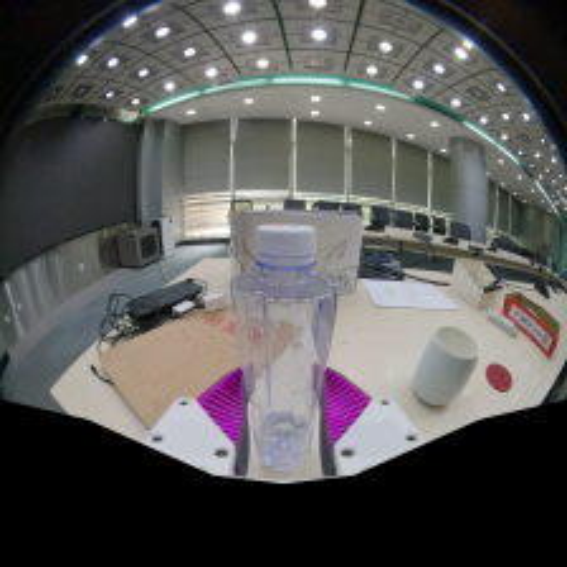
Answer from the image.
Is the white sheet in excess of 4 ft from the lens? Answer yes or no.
No
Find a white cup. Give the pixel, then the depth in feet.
column 446, row 368, 0.7 ft
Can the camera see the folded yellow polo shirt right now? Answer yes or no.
No
